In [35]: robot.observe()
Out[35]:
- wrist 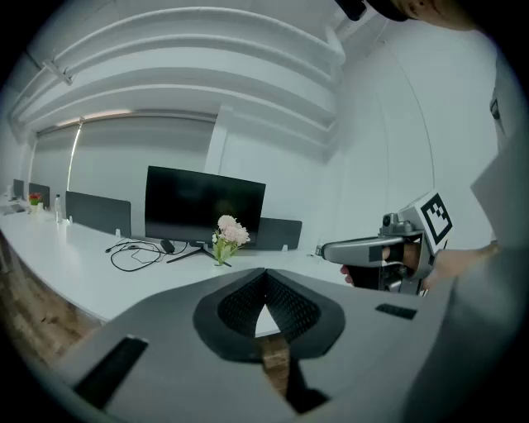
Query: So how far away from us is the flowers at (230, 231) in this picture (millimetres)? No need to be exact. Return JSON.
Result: {"value_mm": 371}
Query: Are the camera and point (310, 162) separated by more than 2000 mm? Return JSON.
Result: {"value": false}
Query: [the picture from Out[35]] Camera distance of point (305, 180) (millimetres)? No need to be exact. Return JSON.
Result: {"value_mm": 1006}
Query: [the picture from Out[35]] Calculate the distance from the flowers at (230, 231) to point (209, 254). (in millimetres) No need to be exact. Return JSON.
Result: {"value_mm": 396}
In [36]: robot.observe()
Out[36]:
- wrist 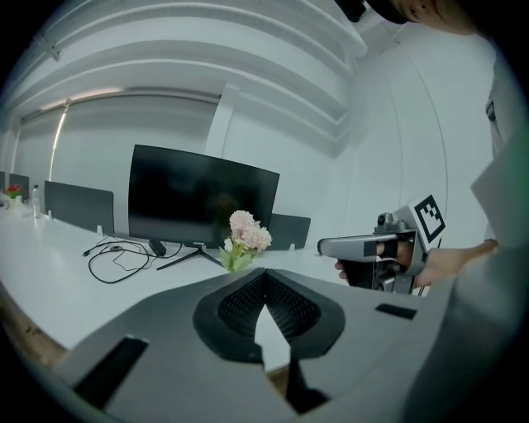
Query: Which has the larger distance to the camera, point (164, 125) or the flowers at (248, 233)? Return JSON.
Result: {"value": "point (164, 125)"}
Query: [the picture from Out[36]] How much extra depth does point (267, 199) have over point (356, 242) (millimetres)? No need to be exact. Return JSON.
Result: {"value_mm": 429}
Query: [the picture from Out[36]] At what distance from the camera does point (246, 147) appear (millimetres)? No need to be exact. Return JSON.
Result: {"value_mm": 693}
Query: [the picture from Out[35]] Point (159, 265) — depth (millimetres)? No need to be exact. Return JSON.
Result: {"value_mm": 455}
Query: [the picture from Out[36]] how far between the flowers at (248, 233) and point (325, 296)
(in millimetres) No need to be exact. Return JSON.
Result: {"value_mm": 214}
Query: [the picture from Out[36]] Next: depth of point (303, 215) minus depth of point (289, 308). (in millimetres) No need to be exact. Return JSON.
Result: {"value_mm": 850}
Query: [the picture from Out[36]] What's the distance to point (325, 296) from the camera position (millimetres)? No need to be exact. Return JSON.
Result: {"value_mm": 60}
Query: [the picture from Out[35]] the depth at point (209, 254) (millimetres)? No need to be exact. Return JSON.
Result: {"value_mm": 652}
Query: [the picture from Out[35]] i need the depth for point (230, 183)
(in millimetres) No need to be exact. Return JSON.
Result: {"value_mm": 604}
